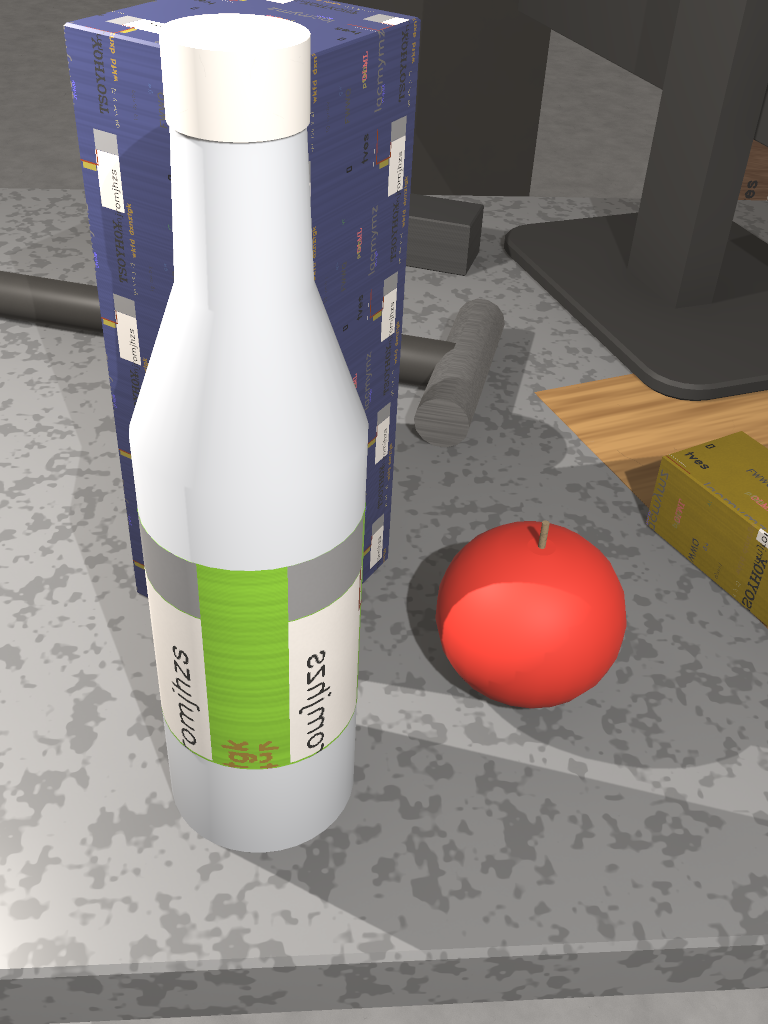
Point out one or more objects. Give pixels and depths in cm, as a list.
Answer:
- bottle (249, 455): 24.2 cm

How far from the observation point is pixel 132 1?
4.204 m

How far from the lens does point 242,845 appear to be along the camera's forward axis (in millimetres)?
326

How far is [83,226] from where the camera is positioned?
699 mm

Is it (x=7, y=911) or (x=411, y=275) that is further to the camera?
(x=411, y=275)

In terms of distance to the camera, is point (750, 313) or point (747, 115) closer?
point (747, 115)

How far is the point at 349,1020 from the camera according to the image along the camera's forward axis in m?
1.007

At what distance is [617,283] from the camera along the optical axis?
642 millimetres

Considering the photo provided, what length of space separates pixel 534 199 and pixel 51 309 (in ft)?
1.221

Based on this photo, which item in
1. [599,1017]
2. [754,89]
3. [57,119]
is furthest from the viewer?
[57,119]

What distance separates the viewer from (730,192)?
1.911 ft

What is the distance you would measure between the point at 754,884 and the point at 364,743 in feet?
0.431

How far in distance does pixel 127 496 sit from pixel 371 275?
0.123 metres

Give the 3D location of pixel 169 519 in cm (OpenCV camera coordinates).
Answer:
(-5.2, 0.2, 25.6)

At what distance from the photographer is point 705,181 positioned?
57.3cm

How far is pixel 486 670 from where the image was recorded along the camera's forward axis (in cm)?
35.2

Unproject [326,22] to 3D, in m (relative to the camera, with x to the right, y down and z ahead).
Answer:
(-0.017, -0.141, 0.304)

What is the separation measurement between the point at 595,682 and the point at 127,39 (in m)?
0.245
